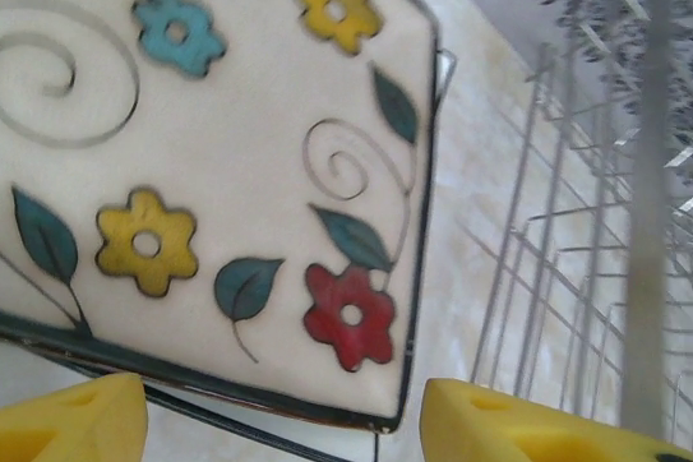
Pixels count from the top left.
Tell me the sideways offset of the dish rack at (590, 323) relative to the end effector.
Right 21.8 centimetres
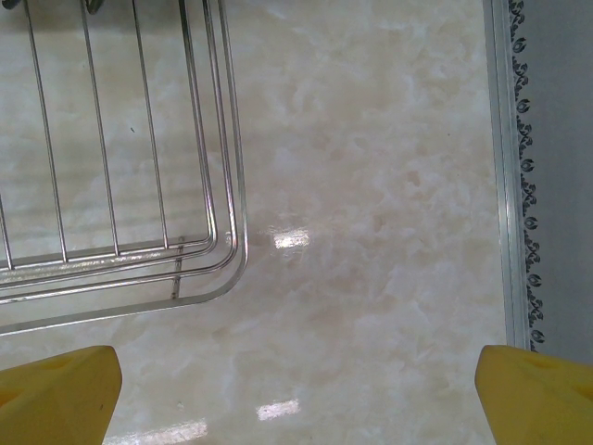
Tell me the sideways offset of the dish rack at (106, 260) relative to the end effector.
Left 13.0 centimetres
